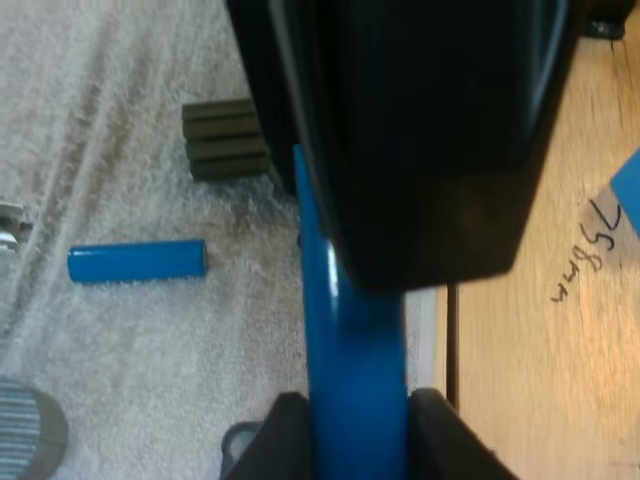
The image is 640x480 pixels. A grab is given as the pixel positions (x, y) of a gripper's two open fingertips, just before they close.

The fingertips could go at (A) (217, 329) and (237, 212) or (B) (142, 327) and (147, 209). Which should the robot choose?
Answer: B

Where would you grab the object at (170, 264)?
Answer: [[138, 304], [144, 229]]

